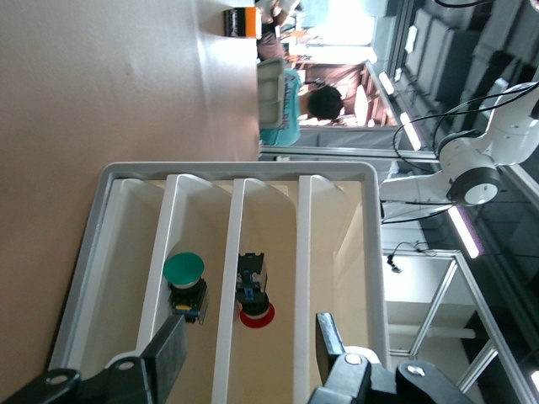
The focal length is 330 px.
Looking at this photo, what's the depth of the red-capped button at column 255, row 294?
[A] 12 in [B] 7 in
[A]
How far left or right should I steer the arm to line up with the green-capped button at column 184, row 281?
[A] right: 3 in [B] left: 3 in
[B]
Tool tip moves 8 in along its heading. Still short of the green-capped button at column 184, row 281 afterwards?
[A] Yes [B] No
[B]
